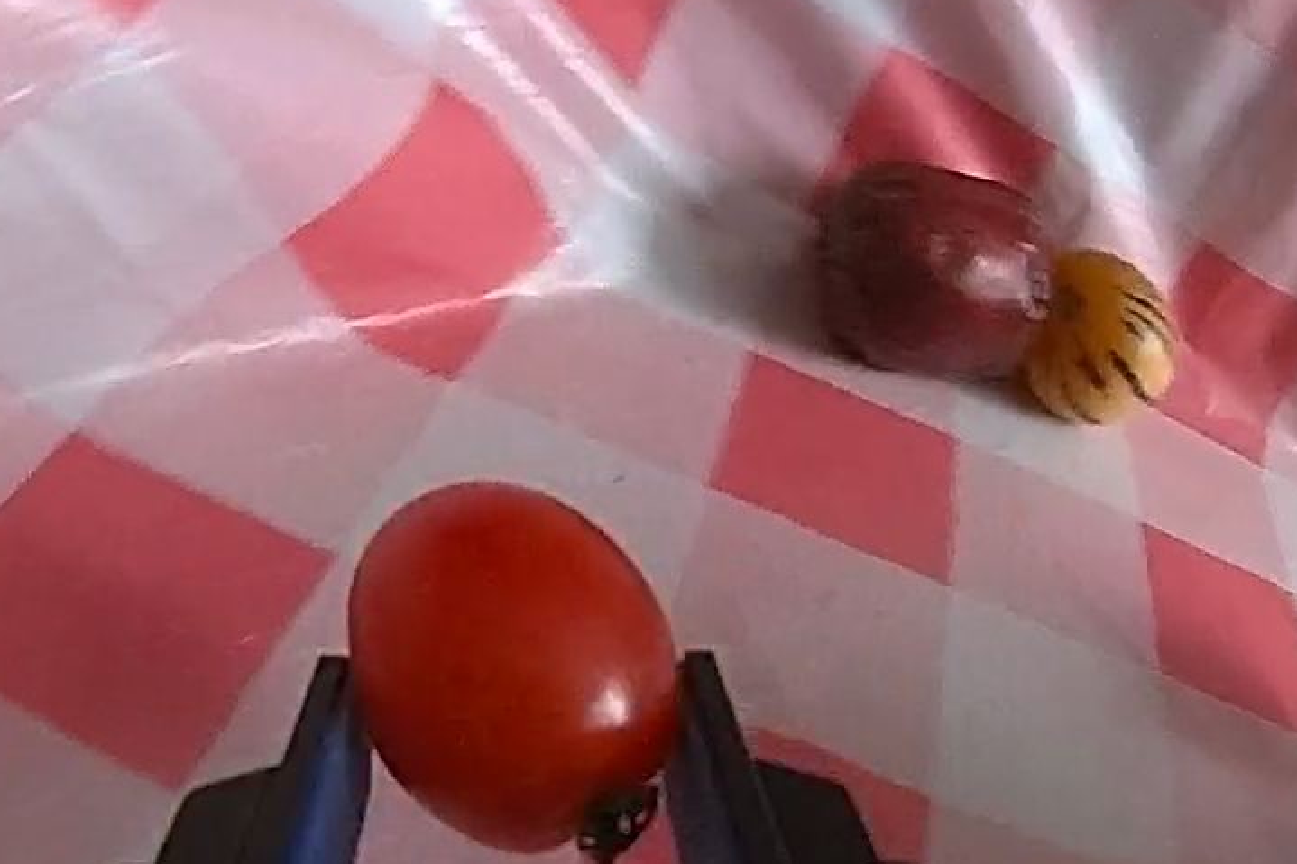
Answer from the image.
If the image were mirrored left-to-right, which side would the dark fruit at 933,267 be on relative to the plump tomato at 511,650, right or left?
left
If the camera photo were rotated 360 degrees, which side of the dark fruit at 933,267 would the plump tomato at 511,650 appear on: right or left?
left
